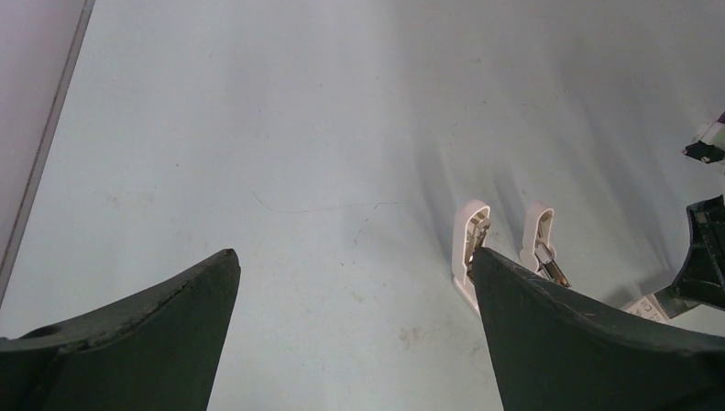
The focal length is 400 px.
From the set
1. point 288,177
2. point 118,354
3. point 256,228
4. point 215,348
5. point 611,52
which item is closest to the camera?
point 118,354

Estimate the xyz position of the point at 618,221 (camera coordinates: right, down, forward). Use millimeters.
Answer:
(301, 19, 461)

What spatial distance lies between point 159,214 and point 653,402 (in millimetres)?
447

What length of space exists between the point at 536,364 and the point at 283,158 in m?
0.40

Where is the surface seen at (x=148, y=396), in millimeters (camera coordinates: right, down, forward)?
(-46, 41, 83)

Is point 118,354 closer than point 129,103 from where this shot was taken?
Yes

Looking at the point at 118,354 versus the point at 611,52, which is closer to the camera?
the point at 118,354

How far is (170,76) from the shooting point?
0.49 metres

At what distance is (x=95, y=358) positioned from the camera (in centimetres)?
6.7

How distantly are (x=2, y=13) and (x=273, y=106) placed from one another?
30.6 cm

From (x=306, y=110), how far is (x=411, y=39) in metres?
0.19

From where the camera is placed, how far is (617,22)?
1.966 feet

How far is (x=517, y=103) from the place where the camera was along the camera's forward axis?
20.43 inches

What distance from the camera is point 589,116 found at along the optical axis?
520mm

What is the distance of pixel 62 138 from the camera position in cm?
44.7

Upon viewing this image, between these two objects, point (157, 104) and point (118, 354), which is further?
point (157, 104)

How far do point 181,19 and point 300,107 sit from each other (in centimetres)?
21.9

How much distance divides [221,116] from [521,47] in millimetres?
424

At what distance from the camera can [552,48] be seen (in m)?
0.57

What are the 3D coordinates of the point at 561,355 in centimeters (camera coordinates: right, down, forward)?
(4.2, 3.2, 8.3)

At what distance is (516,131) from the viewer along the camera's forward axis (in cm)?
50.1

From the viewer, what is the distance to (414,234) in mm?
434

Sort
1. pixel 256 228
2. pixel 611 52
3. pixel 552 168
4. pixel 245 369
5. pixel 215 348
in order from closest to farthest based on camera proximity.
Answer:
pixel 215 348, pixel 245 369, pixel 256 228, pixel 552 168, pixel 611 52
